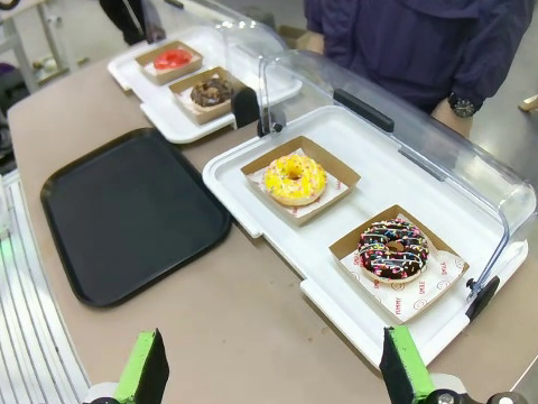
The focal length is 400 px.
The real width of the donut at pixel <392, 247> is roughly 0.091 m.
Looking through the camera, the white tray at pixel <337, 129> is about 0.737 m away.
Comparing how far the donut at pixel <392, 247> and the black tray at pixel <133, 213> are from the camera, the farther is the black tray.
